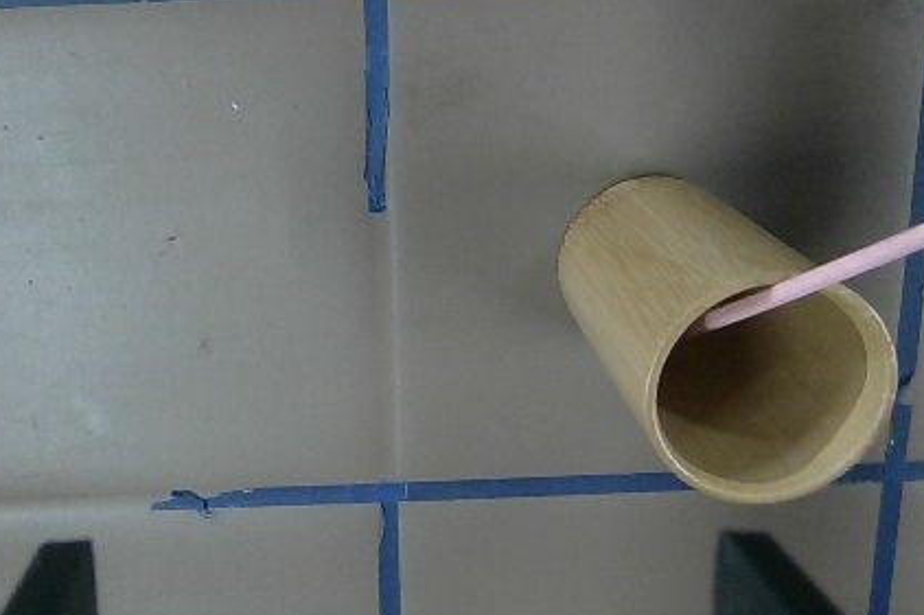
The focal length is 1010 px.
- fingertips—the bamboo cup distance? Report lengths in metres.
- 0.268 meters
